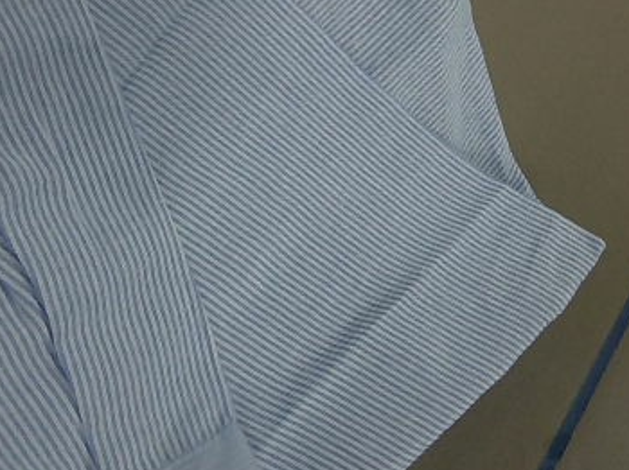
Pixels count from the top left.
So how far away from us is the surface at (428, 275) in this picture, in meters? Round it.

0.32 m

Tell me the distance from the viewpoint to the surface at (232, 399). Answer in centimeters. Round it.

29 cm

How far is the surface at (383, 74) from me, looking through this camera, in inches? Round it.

13 in

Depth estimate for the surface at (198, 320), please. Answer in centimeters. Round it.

28 cm

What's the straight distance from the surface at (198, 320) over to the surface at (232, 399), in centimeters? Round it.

3 cm

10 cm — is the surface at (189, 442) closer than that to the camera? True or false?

false

